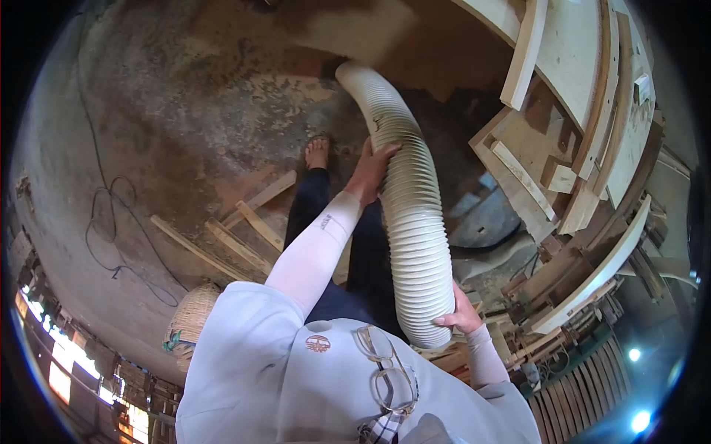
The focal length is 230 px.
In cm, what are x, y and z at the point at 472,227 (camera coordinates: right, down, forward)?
(83.5, 2.5, 150.1)

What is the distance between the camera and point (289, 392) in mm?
160

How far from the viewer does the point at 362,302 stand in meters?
0.591

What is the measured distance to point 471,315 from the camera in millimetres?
437

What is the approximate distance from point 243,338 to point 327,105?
0.994 m

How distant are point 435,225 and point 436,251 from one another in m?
0.051

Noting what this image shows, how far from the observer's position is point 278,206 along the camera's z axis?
4.269 ft

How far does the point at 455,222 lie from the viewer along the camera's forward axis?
4.769ft

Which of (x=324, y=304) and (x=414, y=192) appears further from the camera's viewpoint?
(x=324, y=304)

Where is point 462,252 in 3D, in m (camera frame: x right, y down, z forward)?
(0.887, 0.238, 1.768)

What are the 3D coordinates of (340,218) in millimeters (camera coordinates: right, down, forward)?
(-30, -9, 400)

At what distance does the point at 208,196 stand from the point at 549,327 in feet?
6.179

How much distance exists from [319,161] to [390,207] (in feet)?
2.298

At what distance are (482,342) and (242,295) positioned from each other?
0.498 m

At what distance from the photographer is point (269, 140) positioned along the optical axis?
1003 millimetres

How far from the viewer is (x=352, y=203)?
41.6cm

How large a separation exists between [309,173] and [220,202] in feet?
1.922

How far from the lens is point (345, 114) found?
975mm

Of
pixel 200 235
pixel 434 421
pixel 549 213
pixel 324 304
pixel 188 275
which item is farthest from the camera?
pixel 188 275

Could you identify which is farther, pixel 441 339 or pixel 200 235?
pixel 200 235

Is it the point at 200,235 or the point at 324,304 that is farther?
the point at 200,235

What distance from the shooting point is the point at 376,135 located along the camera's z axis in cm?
49.5

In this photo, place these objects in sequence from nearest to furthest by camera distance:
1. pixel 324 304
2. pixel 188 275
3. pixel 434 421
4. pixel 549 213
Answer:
pixel 434 421, pixel 549 213, pixel 324 304, pixel 188 275
